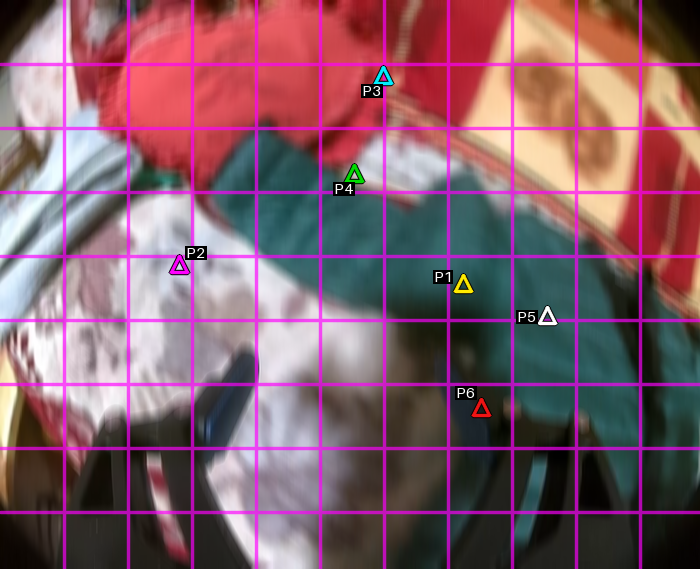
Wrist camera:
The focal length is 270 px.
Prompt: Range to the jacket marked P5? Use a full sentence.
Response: The distance between the lens and the jacket marked P5 is 218mm.

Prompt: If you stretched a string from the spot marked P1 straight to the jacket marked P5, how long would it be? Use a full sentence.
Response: A string stretched from the spot marked P1 to the jacket marked P5 would measure 104mm.

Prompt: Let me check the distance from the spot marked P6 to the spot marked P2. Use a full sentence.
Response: Taking depth into account, the spot marked P6 and the spot marked P2 are 355mm apart.

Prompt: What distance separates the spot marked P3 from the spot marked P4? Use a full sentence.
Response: Measured point to point, the spot marked P3 and the spot marked P4 are 187mm apart.

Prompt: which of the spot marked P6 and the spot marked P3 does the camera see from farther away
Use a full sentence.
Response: For the spot marked P6 versus the spot marked P3, the deeper object is the spot marked P3.

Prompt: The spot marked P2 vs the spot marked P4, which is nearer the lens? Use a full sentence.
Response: Of the spot marked P4 and the spot marked P2, the one nearer the lens is the spot marked P2.

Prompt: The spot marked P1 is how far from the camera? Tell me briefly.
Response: The spot marked P1 sits 223mm from the camera.

